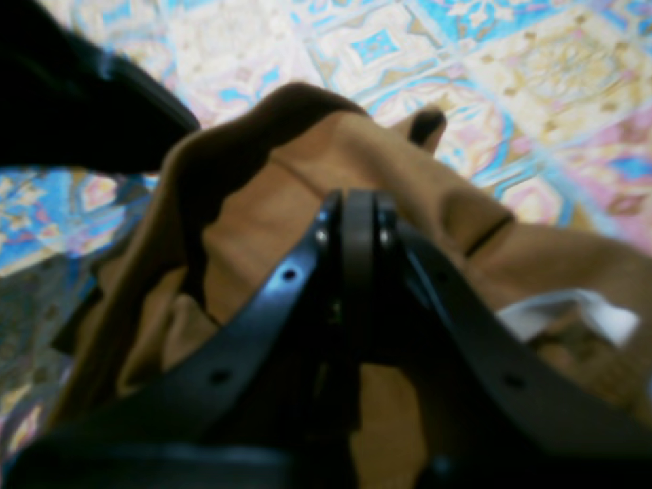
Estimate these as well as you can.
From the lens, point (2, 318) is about 9 in away.
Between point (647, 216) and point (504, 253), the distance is 3 in.
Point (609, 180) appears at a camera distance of 7 in.
